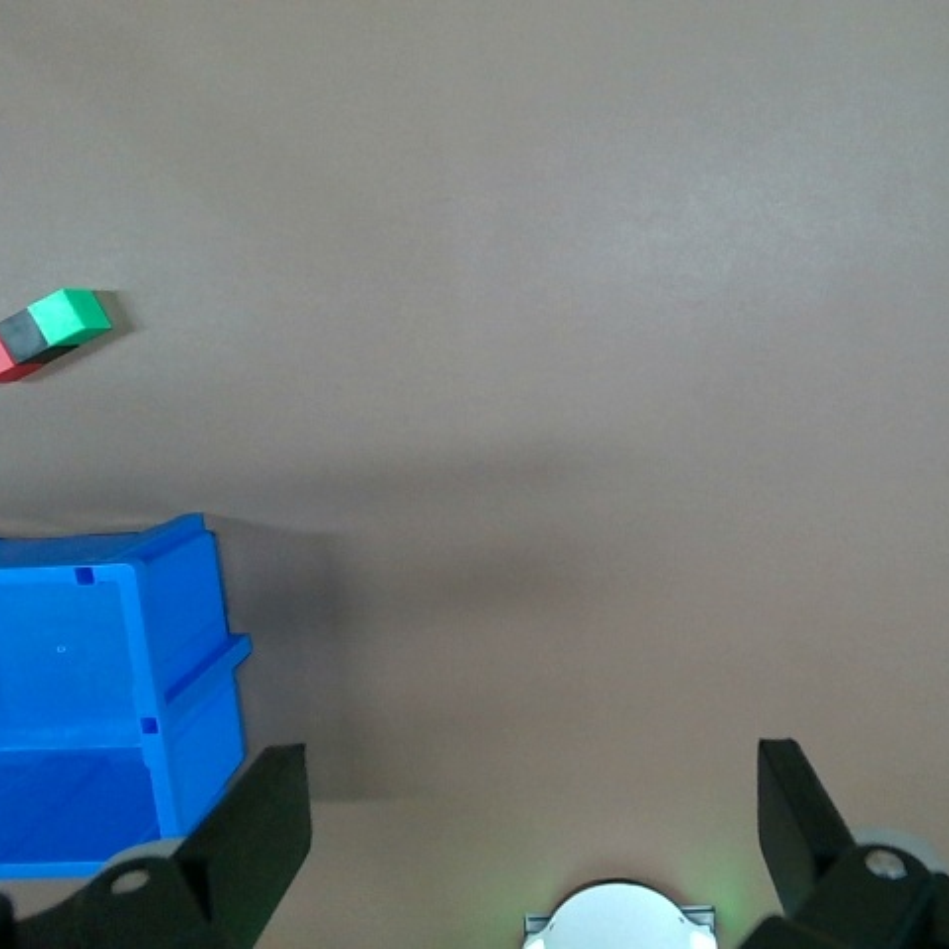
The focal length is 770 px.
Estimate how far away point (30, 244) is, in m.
0.636
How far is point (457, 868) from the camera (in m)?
0.739
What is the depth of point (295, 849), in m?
0.143
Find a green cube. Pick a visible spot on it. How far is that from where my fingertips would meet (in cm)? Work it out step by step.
Where the fingertips would meet: at (533, 756), depth ≈ 16.4 cm
Green cube: at (72, 317), depth ≈ 59.7 cm
Ahead = object depth - fingertip depth = 59.7 - 16.4 = 43.3 cm
Right of the fingertips ≈ -39.2 cm
Down from the fingertips ≈ -18.6 cm
Total distance = sqrt(ahead^2 + right^2 + down^2) = sqrt(43.3^2 + (-39.2)^2 + (-18.6)^2) = 61.3 cm
